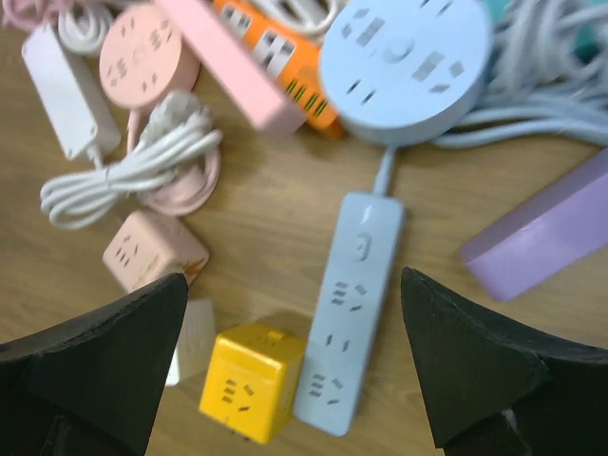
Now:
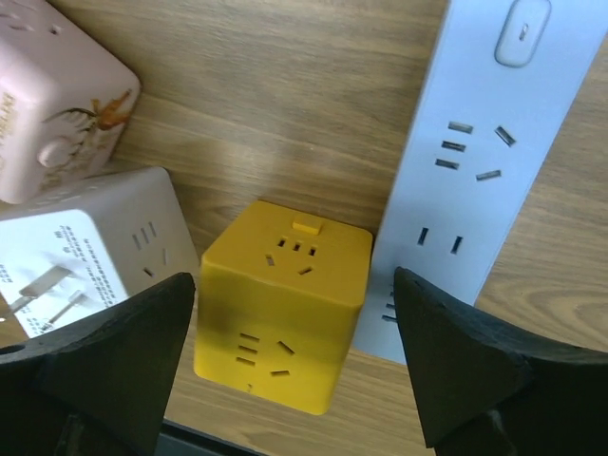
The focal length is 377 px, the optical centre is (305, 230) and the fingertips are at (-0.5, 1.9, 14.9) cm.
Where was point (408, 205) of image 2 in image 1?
[321, 323]
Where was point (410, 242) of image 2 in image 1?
[324, 343]
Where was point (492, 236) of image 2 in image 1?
[362, 341]
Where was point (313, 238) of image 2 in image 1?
[277, 340]
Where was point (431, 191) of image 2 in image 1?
[332, 315]
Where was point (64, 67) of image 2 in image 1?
[180, 246]
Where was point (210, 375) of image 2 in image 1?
[206, 409]
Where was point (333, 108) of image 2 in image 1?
[296, 274]
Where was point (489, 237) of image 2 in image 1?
[360, 341]
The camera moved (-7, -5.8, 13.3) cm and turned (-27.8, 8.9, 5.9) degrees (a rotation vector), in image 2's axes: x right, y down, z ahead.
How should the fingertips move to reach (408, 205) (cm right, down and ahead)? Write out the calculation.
Match in image 1: (321, 323)
Lens distortion: small
Without the rotation = (321, 323) rotated by (27.8, -8.9, -5.9) degrees = (261, 137)
Parallax in x = 261 - 408 = -147 px
Pixels from centre = 261 - 305 = -44 px
Depth = (focal length · move right - pixels from centre · move ahead) / parallax = (377 · (-7) - (-44) · 13.3) / (-147) = (-2639 - (-585.2)) / (-147) = -2053.8 / (-147) = 14.0 cm
Right of the camera = (x - centre x) · depth / focal length = (408 - 305) · 14.0 / 377 = 3.8 cm
Down from the camera = (y - centre y) · depth / focal length = (205 - 230) · 14.0 / 377 = -0.9 cm
From the fingertips = (right, down, depth) - fingertips = (3.8, -0.9, 14.0) - (-0.5, 1.9, 14.9) = (4.3, -2.8, -0.9) cm
If I closed now, would that point be between the fingertips? no
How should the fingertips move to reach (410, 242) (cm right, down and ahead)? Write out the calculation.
Match in image 1: (324, 343)
Lens distortion: small
Without the rotation = (324, 343) rotated by (27.8, -8.9, -5.9) degrees = (266, 157)
Parallax in x = 266 - 410 = -144 px
Pixels from centre = 266 - 305 = -39 px
Depth = (focal length · move right - pixels from centre · move ahead) / parallax = (377 · (-7) - (-39) · 13.3) / (-144) = (-2639 - (-518.7)) / (-144) = -2120.3 / (-144) = 14.7 cm
Right of the camera = (x - centre x) · depth / focal length = (410 - 305) · 14.7 / 377 = 4.1 cm
Down from the camera = (y - centre y) · depth / focal length = (242 - 230) · 14.7 / 377 = 0.5 cm
From the fingertips = (right, down, depth) - fingertips = (4.1, 0.5, 14.7) - (-0.5, 1.9, 14.9) = (4.6, -1.4, -0.2) cm
If I closed now, would that point be between the fingertips? maybe
